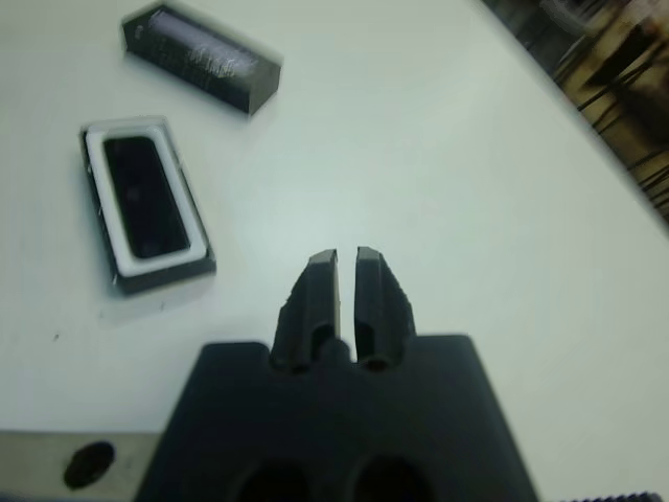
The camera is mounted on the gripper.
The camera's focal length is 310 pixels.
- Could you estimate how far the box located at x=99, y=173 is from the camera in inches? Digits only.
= 6.9
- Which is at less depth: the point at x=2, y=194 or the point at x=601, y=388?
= point at x=2, y=194
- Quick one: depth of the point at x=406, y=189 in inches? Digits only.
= 11.0
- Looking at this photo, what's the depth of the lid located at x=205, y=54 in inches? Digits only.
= 9.3
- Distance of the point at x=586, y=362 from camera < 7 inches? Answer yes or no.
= No
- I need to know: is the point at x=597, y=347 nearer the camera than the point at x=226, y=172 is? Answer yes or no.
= No
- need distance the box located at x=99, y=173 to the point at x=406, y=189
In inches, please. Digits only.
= 8.7
